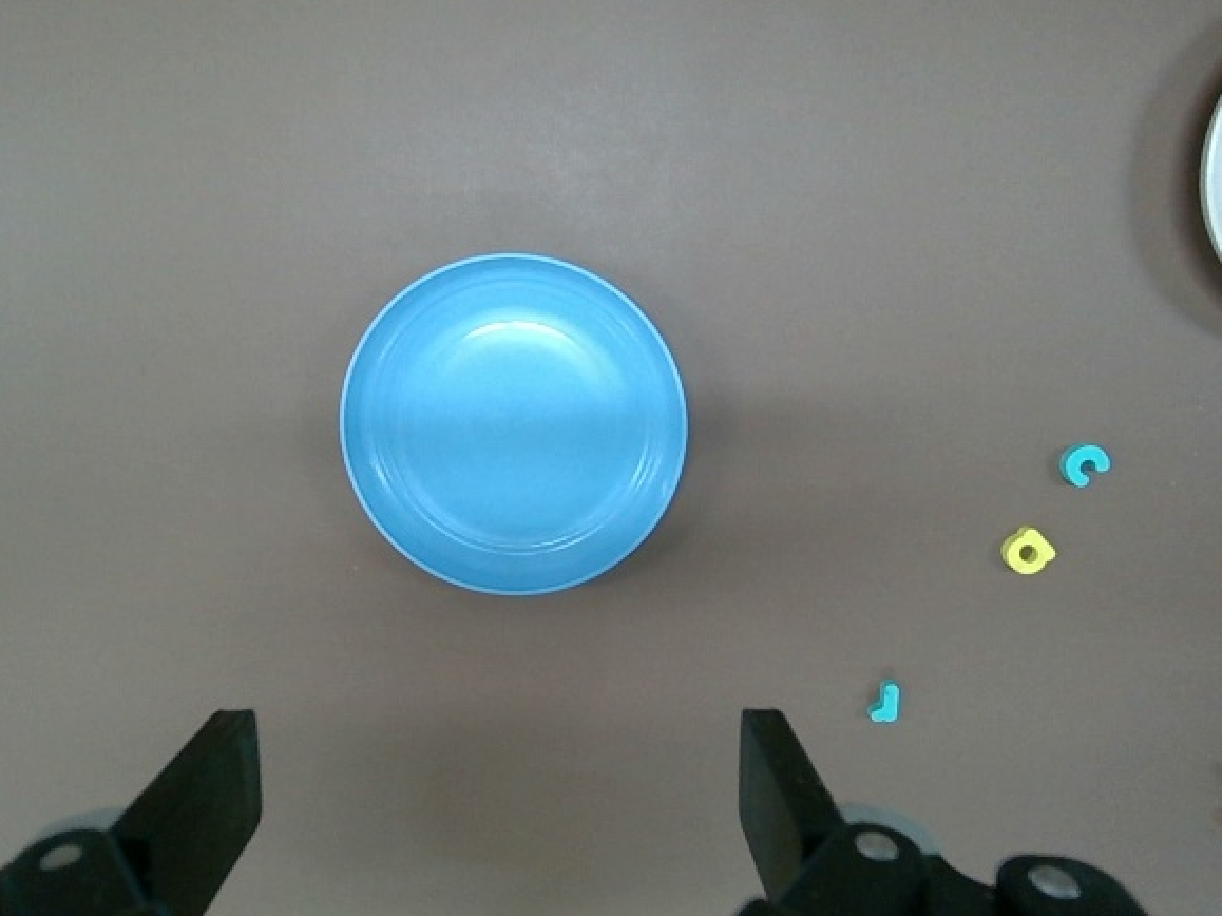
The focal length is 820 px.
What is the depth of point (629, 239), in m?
0.469
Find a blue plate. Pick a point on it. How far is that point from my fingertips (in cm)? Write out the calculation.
Where the fingertips would meet: at (501, 727), depth ~ 16.4 cm
Blue plate: at (516, 427), depth ~ 48.4 cm
Forward = object depth - fingertip depth = 48.4 - 16.4 = 32.0 cm
Right of the fingertips ~ -1.2 cm
Down from the fingertips ~ -5.7 cm
Straight-line distance = sqrt(forward**2 + right**2 + down**2) = sqrt(32.0**2 + (-1.2)**2 + (-5.7)**2) = 32.5 cm
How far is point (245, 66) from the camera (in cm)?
46.1
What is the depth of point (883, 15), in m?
0.444
